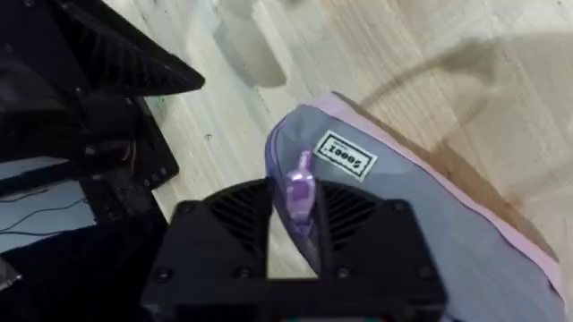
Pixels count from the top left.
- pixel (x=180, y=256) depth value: 13 centimetres
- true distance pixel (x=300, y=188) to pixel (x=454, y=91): 13 centimetres
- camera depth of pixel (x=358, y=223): 15 centimetres
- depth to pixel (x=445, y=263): 20 centimetres
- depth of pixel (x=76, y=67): 17 centimetres
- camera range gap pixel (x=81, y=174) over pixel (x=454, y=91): 101 centimetres
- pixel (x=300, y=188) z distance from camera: 20 centimetres
